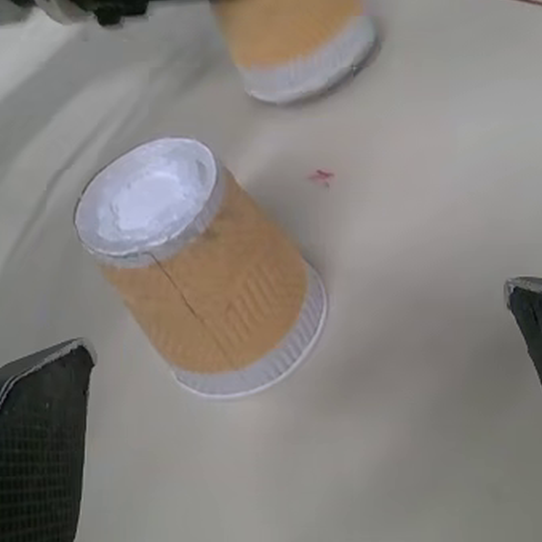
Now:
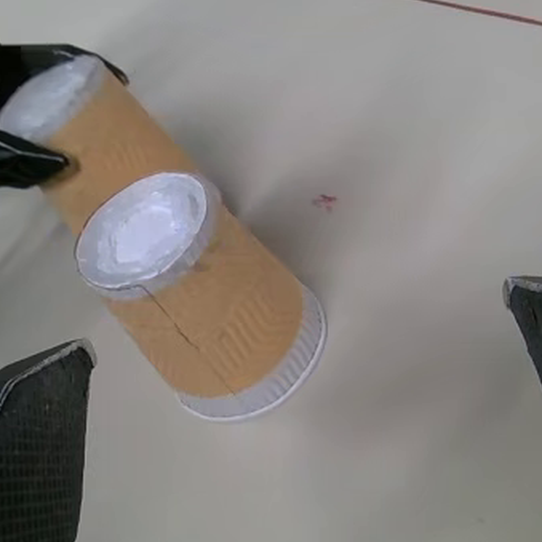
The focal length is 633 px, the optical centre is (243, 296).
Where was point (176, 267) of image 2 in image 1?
[186, 234]
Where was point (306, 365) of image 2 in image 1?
[309, 341]
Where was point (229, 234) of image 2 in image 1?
[238, 201]
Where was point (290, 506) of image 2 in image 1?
[297, 484]
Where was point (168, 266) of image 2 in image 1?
[178, 232]
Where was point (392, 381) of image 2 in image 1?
[399, 357]
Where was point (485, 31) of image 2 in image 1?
[481, 10]
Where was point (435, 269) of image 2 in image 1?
[439, 245]
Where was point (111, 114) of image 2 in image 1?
moved
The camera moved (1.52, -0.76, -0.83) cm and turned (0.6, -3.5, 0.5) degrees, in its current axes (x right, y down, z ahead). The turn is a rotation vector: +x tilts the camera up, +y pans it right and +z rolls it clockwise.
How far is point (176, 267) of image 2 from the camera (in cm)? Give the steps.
Match in image 1: (186, 234)
Lens distortion: small
With the camera's turn undone = (186, 234) rotated by (-0.6, 3.5, -0.5) degrees = (224, 241)
Disparity in x = 224 - 176 = 48 px
Pixels from centre = 224 - 243 = -19 px
Depth = (focal length · move right - pixels from centre · move ahead) / disparity = (633 · 1.52 - (-19) · (-0.83)) / 48 = (962.16 - 15.77) / 48 = 946.39 / 48 = 19.7 cm
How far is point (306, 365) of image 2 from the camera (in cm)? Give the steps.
Match in image 1: (309, 341)
Lens distortion: small
With the camera's turn undone = (309, 341) rotated by (-0.6, 3.5, -0.5) degrees = (349, 347)
Disparity in x = 349 - 306 = 43 px
Pixels from centre = 349 - 243 = 106 px
Depth = (focal length · move right - pixels from centre · move ahead) / disparity = (633 · 1.52 - 106 · (-0.83)) / 43 = (962.16 - (-87.98)) / 43 = 1050.14 / 43 = 24.4 cm
